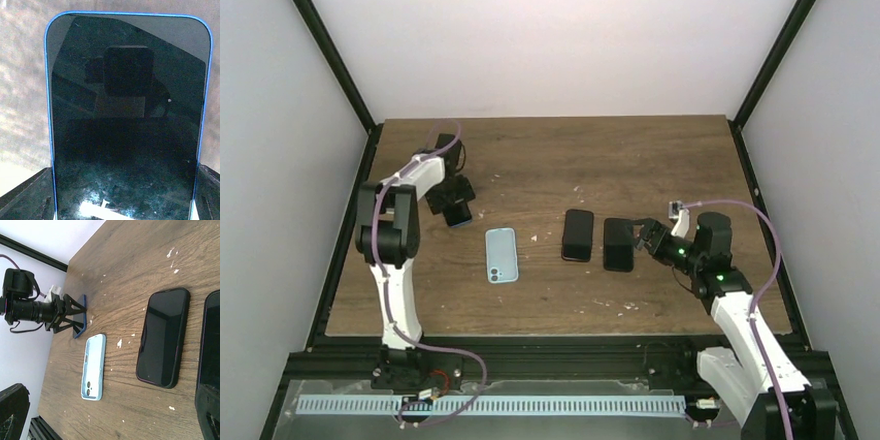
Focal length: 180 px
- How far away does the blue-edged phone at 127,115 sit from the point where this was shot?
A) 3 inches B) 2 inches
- A
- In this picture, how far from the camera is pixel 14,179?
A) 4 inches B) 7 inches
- A
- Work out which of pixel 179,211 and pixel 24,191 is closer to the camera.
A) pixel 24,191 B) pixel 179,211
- A
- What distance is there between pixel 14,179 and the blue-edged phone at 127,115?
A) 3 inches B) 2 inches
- A
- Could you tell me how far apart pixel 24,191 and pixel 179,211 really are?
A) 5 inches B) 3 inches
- B
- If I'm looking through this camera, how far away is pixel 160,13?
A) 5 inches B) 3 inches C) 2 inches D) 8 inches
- B
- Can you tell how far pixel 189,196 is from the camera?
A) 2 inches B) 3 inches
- B
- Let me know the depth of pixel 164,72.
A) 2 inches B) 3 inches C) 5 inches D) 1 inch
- B
